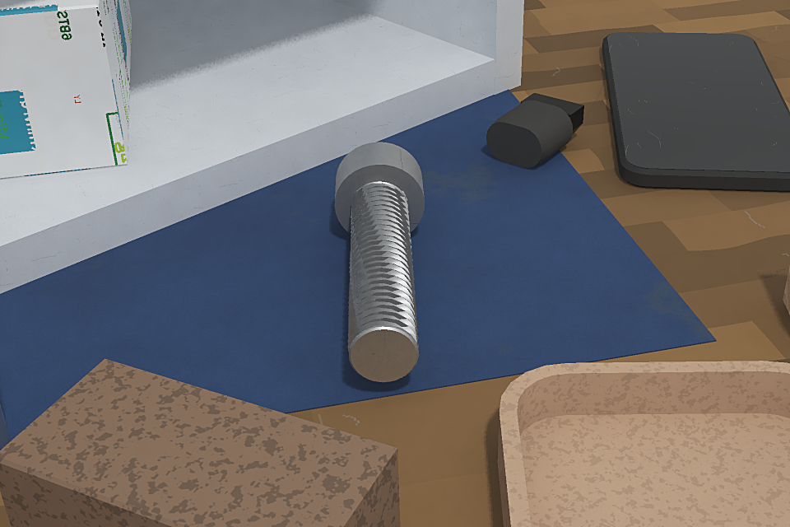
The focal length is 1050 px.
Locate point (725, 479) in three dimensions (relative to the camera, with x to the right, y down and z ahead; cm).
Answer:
(8.3, 5.4, 26.3)

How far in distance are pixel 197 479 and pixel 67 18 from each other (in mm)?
196

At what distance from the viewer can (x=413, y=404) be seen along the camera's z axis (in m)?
0.295

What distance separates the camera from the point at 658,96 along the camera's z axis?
450 millimetres

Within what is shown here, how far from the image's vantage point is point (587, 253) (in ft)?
1.180

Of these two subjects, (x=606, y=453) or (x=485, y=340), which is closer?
(x=606, y=453)

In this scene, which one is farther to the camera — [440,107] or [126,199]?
[440,107]

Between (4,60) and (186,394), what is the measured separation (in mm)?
170

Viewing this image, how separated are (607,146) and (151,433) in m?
0.253

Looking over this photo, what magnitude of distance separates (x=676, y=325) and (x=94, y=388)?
0.571ft

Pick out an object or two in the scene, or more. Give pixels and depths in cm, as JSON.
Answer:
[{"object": "plug", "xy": [534, 130], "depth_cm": 40.5}, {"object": "phone", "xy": [696, 112], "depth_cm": 43.6}]

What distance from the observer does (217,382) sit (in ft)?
1.002

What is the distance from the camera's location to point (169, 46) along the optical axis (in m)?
0.493

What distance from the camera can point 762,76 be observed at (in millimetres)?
466

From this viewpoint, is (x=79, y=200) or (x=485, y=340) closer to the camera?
(x=485, y=340)

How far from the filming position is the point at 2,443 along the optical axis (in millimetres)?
280

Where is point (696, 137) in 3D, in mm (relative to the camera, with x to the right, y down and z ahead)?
(120, -50, 416)

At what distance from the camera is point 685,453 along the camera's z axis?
0.890 ft
